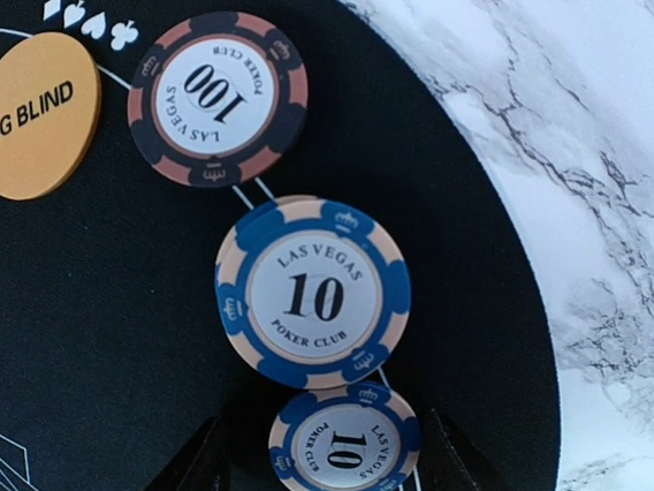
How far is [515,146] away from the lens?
9.5cm

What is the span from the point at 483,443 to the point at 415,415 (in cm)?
2.8

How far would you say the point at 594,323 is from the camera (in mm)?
100

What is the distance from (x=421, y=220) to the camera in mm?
93

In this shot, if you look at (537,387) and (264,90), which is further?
(537,387)

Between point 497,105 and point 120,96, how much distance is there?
0.10 metres

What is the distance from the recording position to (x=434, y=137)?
0.09 meters

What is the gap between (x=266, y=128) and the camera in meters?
0.08

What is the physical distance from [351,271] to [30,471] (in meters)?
0.13

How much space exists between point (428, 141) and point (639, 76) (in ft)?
0.28

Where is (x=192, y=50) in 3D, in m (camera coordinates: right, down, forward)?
(-0.029, -0.042, 0.076)

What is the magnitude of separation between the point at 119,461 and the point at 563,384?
0.439 feet

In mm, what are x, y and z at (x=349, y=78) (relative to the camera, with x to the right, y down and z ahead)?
(6, -40, 91)

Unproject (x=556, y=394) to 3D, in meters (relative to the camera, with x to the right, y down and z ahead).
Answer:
(0.068, 0.044, 0.098)

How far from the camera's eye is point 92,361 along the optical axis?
0.301 feet

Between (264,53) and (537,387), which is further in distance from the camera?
(537,387)

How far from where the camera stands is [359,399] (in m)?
0.09

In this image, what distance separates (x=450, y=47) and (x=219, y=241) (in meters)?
0.08

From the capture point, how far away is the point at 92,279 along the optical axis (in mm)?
90

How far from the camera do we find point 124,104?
0.290ft
